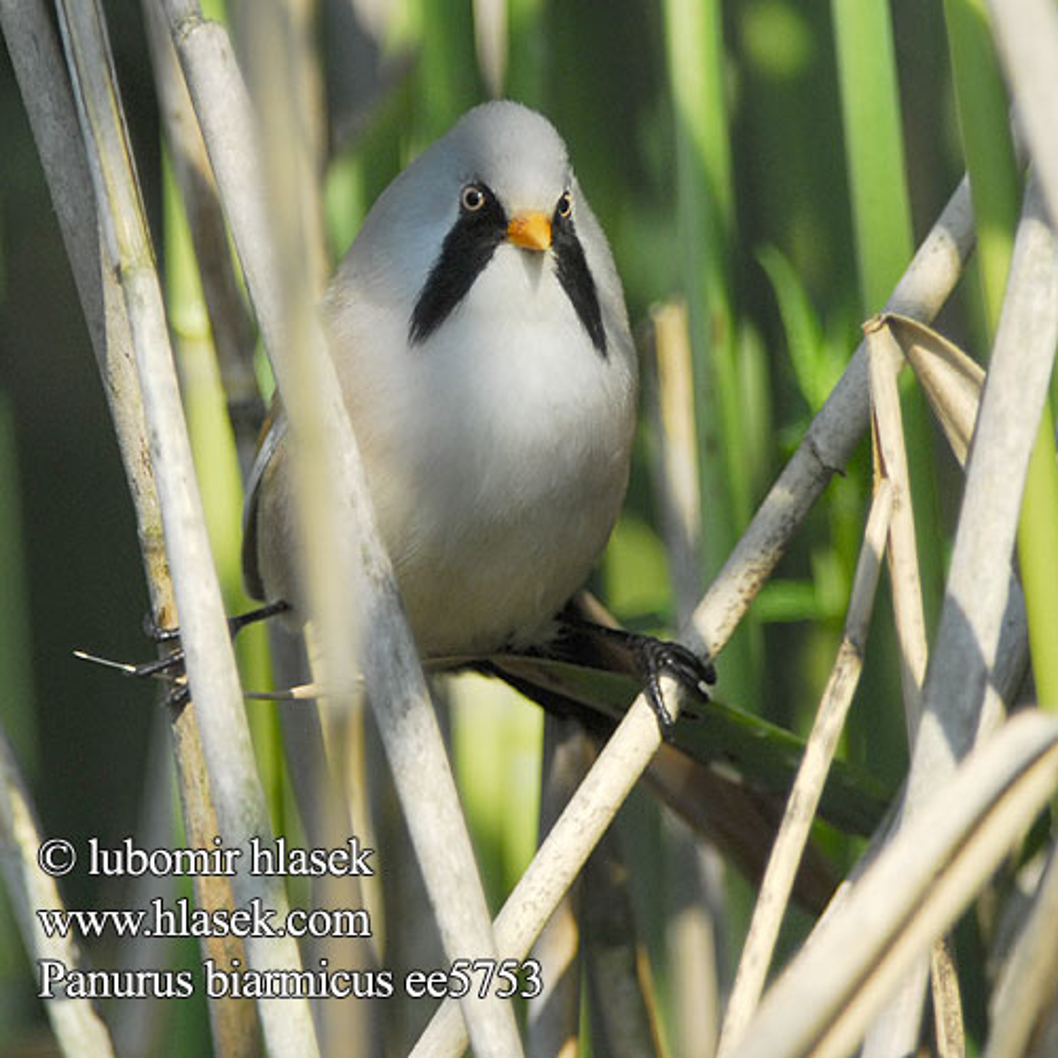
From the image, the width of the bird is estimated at 36 mm.
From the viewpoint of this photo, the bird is 244 mm away.
